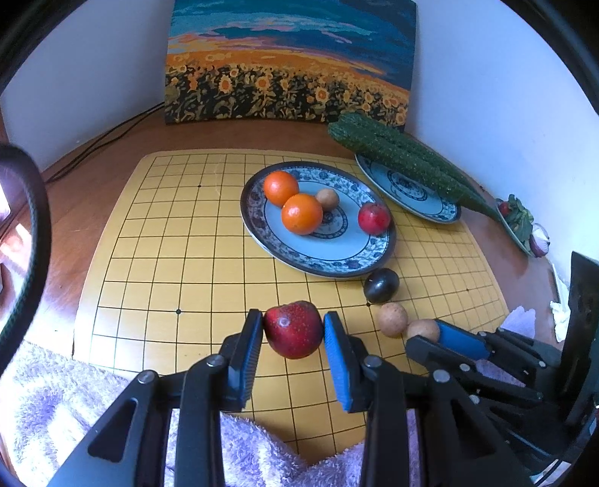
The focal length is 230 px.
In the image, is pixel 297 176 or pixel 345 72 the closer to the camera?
pixel 297 176

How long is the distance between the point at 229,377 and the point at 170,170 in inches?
9.43

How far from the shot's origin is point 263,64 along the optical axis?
300 mm

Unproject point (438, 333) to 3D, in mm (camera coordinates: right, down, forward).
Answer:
(102, 63, 137)

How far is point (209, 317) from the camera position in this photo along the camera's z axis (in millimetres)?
140

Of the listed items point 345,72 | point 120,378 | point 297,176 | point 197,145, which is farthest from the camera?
point 345,72

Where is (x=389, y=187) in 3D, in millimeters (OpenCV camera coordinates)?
(117, -74, 280)

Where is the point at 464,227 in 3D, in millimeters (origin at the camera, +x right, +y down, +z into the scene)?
(250, -27, 286)

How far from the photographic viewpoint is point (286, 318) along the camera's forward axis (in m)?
0.107

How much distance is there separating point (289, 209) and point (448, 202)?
26.3cm

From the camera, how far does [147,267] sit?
150 millimetres

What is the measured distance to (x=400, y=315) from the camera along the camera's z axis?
147 millimetres

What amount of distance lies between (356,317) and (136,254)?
7.17 inches

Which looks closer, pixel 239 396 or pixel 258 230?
pixel 239 396

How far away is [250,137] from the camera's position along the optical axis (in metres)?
0.306

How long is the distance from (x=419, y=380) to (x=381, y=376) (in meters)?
0.018

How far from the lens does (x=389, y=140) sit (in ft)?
0.972

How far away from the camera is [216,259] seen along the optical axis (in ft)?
0.556

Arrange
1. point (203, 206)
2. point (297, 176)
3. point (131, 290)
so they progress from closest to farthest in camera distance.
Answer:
point (131, 290)
point (203, 206)
point (297, 176)

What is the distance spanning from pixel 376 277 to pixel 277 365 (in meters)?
0.093

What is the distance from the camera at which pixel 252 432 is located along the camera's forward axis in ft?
0.306

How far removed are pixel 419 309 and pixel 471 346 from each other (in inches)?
2.43

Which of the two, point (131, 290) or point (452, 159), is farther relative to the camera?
point (452, 159)
